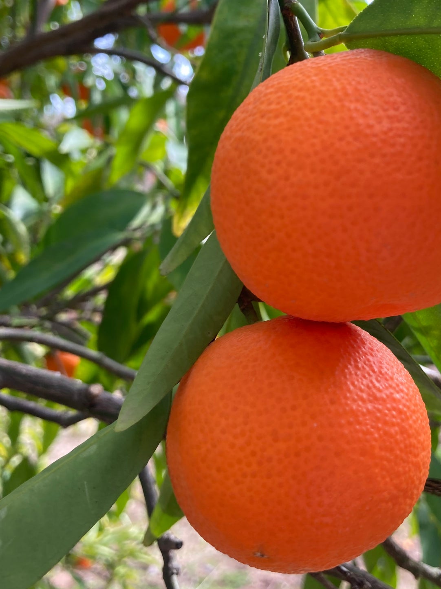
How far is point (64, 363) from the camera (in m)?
0.71
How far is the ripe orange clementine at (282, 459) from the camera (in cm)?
24.9
